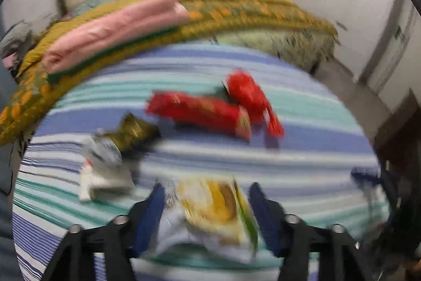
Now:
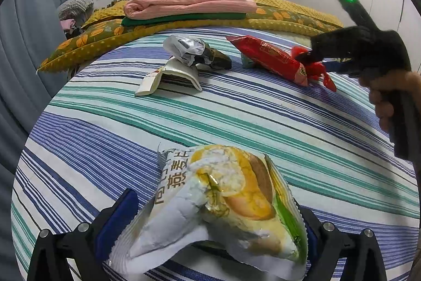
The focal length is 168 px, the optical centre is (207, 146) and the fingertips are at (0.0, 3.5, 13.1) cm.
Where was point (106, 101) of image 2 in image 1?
[59, 208]
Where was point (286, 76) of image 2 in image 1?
[225, 131]
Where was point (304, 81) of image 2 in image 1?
[247, 132]
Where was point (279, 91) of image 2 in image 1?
[218, 161]
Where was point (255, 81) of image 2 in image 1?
[190, 152]
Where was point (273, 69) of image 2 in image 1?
[209, 129]
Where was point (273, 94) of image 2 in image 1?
[211, 170]
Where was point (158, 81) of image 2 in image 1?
[92, 191]
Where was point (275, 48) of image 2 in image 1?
[204, 103]
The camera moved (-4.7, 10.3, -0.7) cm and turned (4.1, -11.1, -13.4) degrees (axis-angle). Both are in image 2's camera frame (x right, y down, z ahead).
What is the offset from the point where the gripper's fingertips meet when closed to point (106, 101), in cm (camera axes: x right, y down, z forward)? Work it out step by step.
Match in image 1: (59, 208)
Lens distortion: too large to triangulate
Depth ~ 17.6 cm
Right of the camera ~ -12.5 cm
Down from the camera ~ -5.6 cm
From the fingertips = (right, down, depth) - fingertips = (-12.5, -5.6, 17.6) - (0.0, 3.5, 13.1) = (-12.5, -9.1, 4.5) cm
Would closing now pinch that exact spot? no
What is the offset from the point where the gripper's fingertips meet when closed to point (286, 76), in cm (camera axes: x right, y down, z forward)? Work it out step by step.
Match in image 1: (225, 131)
Lens distortion: too large to triangulate
Depth ~ 19.9 cm
Right of the camera ~ 10.9 cm
Down from the camera ~ -9.7 cm
From the fingertips = (right, down, depth) - fingertips = (10.9, -9.7, 19.9) - (0.0, 3.5, 13.1) = (10.9, -13.2, 6.8) cm
Would closing now pinch that exact spot? no
